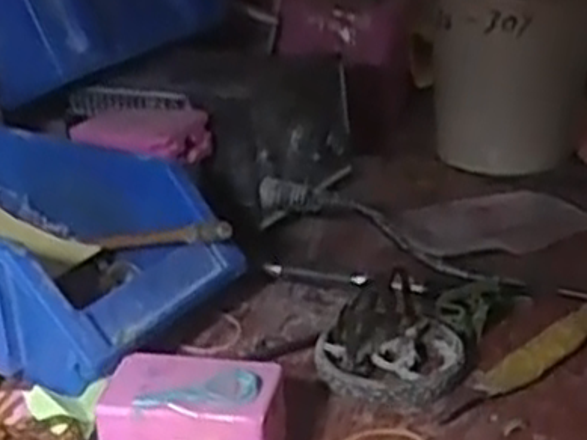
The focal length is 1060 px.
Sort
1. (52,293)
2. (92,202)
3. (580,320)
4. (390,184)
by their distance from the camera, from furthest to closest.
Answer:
(390,184) > (92,202) > (580,320) > (52,293)

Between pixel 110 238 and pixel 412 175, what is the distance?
0.786 feet

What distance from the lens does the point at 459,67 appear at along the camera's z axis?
0.722 metres

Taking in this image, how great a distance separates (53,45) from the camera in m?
0.614

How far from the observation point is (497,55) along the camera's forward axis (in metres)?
0.705

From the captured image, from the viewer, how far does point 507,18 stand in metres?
0.676

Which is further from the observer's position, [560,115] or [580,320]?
[560,115]

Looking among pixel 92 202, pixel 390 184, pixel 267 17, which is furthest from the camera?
pixel 267 17

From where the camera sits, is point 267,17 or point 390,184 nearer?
point 390,184

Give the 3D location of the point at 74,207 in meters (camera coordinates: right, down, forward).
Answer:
(-0.119, -0.007, 0.579)

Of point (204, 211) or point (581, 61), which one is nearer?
point (204, 211)

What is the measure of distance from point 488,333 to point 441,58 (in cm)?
25.6

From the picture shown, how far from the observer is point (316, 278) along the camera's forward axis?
0.573 metres

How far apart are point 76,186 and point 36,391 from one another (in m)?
0.141

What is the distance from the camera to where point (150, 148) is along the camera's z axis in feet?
1.847

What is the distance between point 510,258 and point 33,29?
0.981ft

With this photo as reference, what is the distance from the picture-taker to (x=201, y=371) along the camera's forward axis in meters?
0.431

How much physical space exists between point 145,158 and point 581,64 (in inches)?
13.92

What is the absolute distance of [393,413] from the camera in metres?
0.465

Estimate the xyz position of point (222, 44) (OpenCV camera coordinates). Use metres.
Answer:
(-0.046, -0.114, 0.704)

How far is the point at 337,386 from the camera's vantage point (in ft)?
1.573

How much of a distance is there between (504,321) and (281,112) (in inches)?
7.62

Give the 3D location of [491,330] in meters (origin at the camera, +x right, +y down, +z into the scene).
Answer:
(0.101, 0.057, 0.536)
